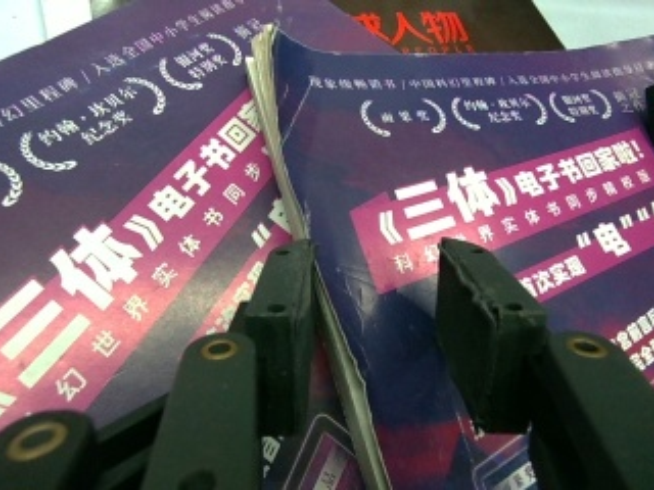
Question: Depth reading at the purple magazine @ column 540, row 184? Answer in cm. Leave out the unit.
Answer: 13.1

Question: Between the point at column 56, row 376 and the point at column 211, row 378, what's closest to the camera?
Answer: point at column 211, row 378

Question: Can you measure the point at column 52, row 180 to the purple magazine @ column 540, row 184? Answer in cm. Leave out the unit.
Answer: 13.2

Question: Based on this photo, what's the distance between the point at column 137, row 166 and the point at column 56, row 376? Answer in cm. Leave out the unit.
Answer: 5.4

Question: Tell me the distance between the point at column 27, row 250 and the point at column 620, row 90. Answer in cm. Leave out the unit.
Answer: 20.4

